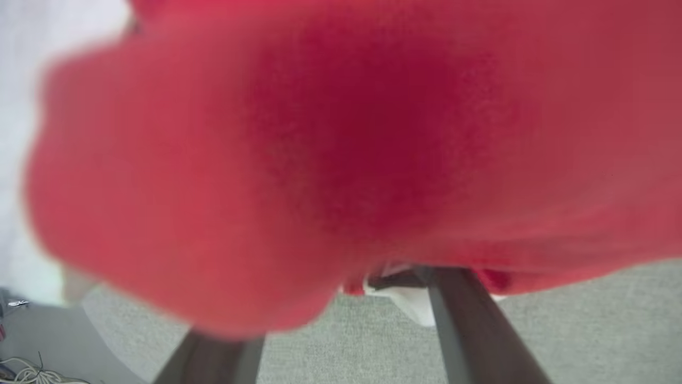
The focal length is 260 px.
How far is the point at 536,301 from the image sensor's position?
0.100 meters

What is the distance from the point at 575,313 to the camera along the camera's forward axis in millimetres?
98
